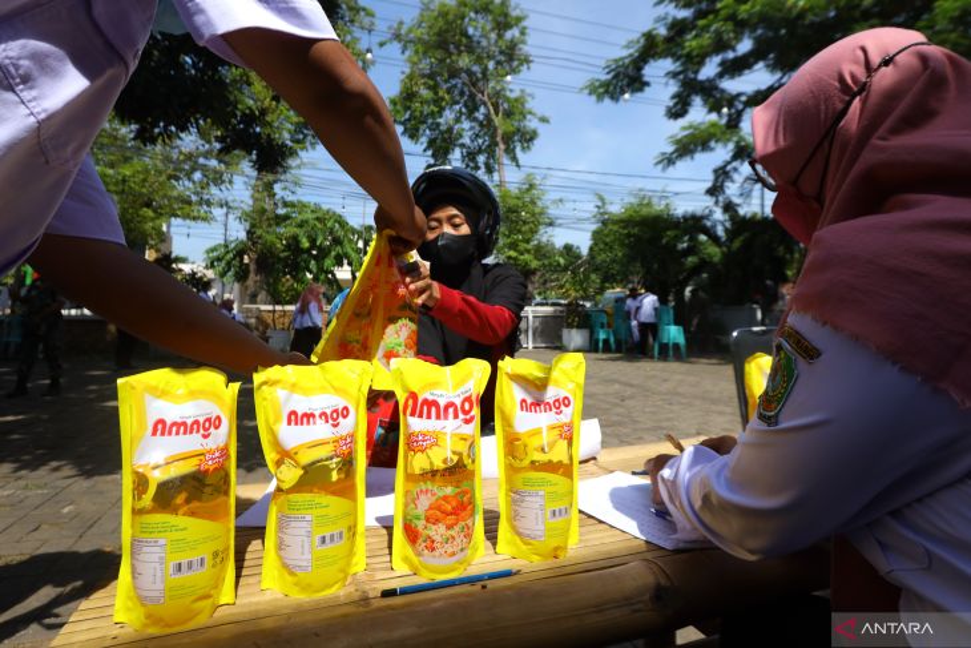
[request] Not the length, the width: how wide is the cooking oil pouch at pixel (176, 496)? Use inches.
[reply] About 4.6 in.
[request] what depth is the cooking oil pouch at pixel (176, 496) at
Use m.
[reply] About 0.720 m.
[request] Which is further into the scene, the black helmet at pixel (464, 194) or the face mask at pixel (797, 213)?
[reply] The black helmet.
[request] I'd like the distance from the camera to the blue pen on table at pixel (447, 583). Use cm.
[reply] About 79.9 cm.
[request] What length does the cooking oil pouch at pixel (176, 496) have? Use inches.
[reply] About 10.6 in.
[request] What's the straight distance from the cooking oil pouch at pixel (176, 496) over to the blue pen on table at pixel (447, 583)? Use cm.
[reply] About 31.2 cm.
